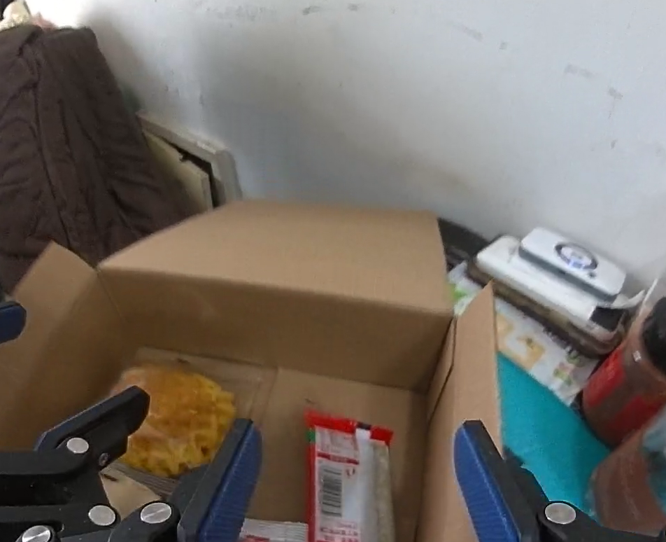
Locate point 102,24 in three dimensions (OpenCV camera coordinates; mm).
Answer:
(-593, -643, 857)

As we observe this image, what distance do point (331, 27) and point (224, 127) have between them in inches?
12.88

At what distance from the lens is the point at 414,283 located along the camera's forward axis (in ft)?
0.84

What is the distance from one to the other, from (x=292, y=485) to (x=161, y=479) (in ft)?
0.26

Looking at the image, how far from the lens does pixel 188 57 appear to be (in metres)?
0.66

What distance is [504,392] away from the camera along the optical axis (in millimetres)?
282

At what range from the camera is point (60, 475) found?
8.8cm

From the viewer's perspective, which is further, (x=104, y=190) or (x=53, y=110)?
(x=104, y=190)

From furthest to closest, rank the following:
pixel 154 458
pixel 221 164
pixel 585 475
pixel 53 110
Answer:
1. pixel 221 164
2. pixel 53 110
3. pixel 585 475
4. pixel 154 458

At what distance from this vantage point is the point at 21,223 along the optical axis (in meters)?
0.52

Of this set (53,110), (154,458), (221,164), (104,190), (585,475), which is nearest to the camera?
(154,458)

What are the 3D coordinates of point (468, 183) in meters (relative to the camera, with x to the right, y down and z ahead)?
(0.134, -0.090, 0.412)

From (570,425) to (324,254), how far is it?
0.21 m

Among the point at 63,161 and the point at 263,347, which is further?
the point at 63,161

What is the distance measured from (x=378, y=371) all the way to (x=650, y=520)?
0.639 feet

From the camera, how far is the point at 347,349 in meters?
0.26

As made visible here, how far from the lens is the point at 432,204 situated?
46.3 cm

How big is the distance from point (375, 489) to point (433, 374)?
8.3 cm

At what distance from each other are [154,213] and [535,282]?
0.62 m

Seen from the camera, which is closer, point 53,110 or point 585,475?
point 585,475

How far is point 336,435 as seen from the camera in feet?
0.78

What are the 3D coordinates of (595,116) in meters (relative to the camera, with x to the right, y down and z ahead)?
(0.203, -0.127, 0.279)

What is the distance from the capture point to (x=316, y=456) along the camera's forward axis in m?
0.22
